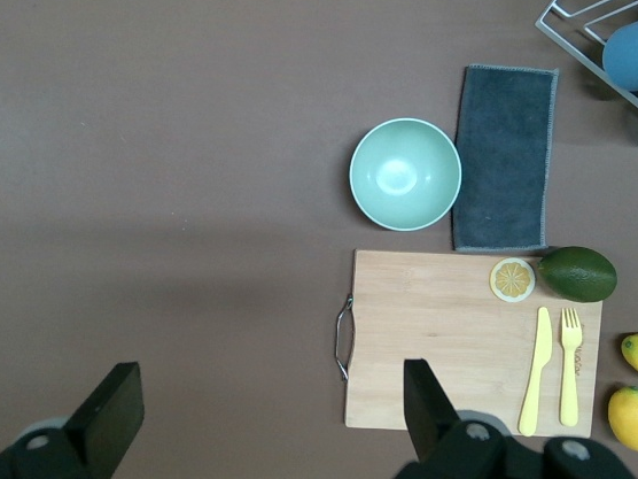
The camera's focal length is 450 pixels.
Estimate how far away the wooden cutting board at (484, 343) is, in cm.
59.9
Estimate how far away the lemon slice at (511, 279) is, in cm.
59.0
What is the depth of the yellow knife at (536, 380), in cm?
59.3
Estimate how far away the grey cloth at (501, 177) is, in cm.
58.1
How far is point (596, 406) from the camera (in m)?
0.594
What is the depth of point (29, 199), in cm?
57.6
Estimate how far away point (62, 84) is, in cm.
56.9
